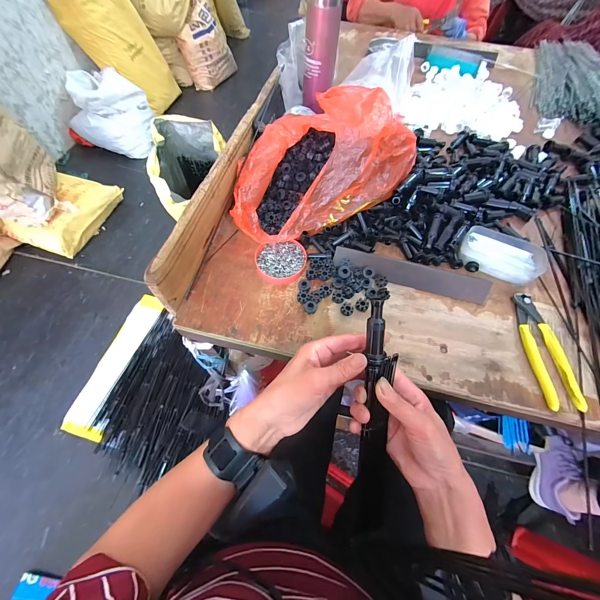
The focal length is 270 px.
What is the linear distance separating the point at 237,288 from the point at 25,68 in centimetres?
204.2

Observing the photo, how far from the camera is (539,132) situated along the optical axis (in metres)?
0.67

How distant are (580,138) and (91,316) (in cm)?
184.2

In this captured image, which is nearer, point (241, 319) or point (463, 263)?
point (241, 319)

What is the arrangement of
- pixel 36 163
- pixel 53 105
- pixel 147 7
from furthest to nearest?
pixel 147 7 > pixel 53 105 > pixel 36 163

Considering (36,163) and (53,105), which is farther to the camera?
(53,105)

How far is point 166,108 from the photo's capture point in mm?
2035

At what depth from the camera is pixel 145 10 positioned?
1.75m

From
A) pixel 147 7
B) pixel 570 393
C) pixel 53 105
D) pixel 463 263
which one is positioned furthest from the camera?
pixel 147 7

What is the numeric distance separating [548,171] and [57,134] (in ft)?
7.82

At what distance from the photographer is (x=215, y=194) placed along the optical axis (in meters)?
0.42

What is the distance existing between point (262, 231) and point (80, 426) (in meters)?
1.12

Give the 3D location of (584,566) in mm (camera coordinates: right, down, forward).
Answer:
(733, 686, 687)

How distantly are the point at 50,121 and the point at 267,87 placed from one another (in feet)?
6.01

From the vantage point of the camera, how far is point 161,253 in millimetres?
331

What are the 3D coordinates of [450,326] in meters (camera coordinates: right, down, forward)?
(0.225, 0.040, 0.400)

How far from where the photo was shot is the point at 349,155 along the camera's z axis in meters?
0.39

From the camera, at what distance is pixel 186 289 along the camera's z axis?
404mm

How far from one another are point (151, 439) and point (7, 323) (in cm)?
93.6

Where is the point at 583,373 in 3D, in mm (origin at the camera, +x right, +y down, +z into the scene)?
(393, 102, 370)

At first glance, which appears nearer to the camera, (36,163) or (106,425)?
(106,425)

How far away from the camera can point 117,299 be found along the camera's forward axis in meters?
1.27

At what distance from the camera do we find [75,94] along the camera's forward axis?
1503mm
